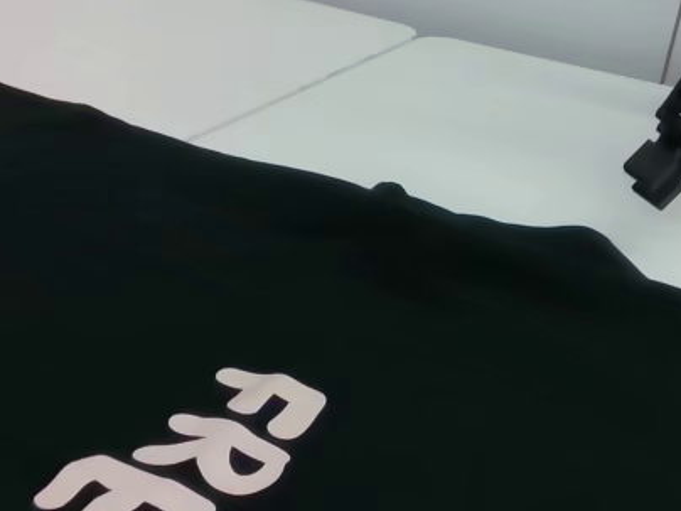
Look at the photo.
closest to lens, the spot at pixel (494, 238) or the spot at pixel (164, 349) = The spot at pixel (164, 349).
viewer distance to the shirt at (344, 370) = 16.1 inches.
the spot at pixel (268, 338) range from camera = 16.7 inches.
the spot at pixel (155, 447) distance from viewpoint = 14.0 inches.
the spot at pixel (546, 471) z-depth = 14.2 inches.
